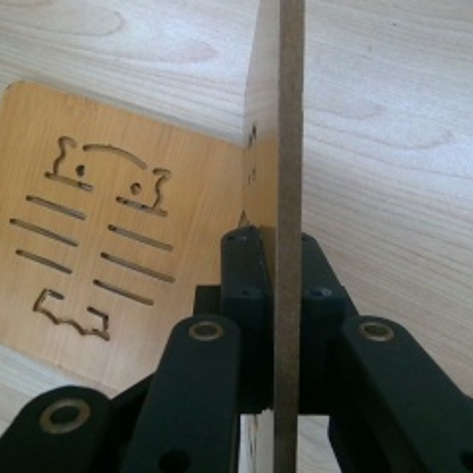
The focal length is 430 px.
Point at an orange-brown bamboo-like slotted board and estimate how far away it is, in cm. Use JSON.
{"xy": [109, 205], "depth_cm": 21.6}
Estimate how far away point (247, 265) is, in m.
0.091
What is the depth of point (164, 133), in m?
0.208
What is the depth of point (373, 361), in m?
0.065
